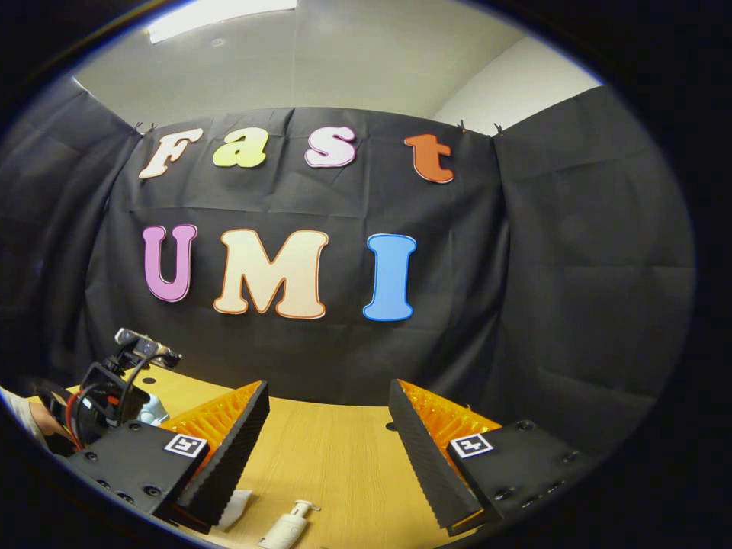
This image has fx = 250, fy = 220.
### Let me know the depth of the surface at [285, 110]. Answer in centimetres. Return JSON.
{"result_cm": 97.1}

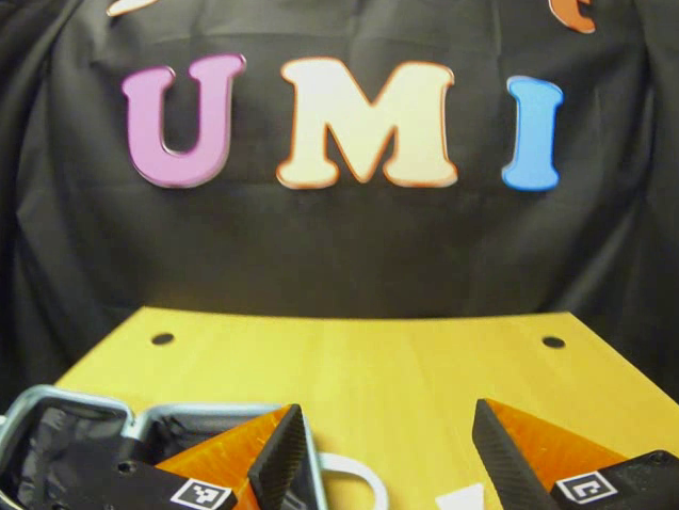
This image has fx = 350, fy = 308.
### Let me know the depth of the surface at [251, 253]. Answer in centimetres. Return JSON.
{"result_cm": 68.9}

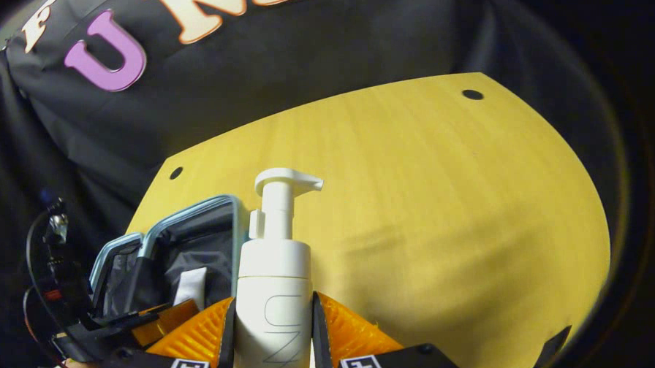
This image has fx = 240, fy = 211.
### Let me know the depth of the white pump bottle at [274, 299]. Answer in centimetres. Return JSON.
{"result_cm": 10.4}

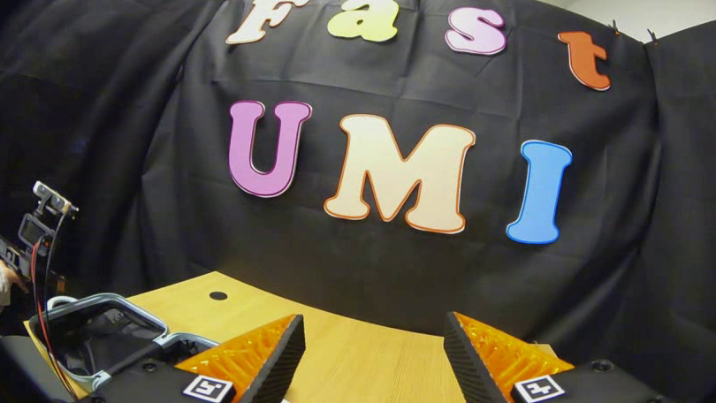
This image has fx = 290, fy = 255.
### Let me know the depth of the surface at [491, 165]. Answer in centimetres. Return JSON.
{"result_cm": 74.1}

